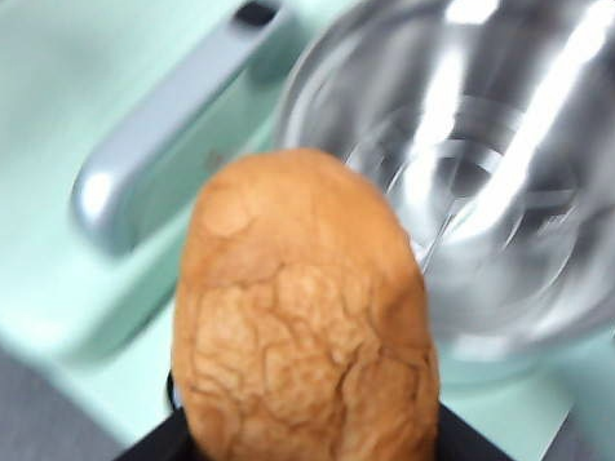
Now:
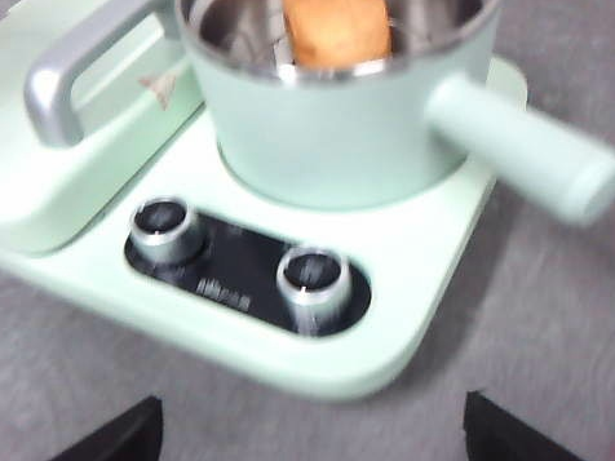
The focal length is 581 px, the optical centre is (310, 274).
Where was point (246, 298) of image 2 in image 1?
out of view
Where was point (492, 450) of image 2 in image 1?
on the gripper
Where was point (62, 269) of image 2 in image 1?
[97, 390]
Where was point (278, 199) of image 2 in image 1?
hidden
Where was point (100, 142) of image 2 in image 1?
[152, 252]
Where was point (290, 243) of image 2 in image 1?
hidden
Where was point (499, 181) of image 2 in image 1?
hidden
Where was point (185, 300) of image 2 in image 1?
out of view
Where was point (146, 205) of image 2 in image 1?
hidden
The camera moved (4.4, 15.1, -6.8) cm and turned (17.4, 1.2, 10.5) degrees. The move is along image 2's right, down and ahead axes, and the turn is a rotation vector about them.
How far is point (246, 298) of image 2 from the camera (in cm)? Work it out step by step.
Same point in image 1: out of view, so can't triangulate
Depth ~ 27.8 cm
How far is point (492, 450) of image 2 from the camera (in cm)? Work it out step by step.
Same point in image 1: it moves with the camera, so can't triangulate
Depth ~ 10.2 cm
